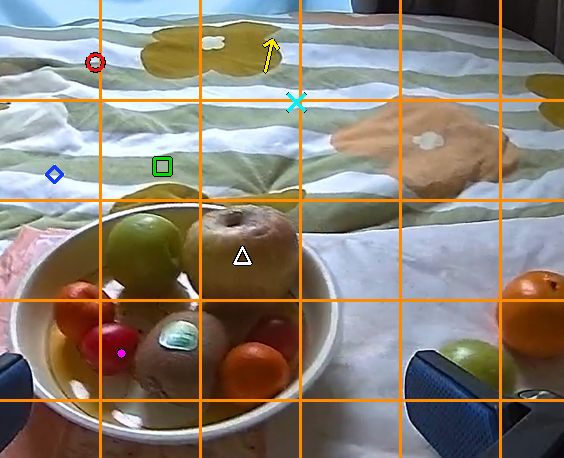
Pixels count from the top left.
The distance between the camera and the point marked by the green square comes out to 35.3 inches.
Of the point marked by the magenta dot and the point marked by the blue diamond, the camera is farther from the point marked by the blue diamond.
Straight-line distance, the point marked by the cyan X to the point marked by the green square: 10.7 inches.
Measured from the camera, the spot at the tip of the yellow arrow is 47.3 inches away.
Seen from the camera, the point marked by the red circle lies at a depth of 44.0 inches.
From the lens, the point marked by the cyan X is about 41.2 inches away.
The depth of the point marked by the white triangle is 14.6 inches.
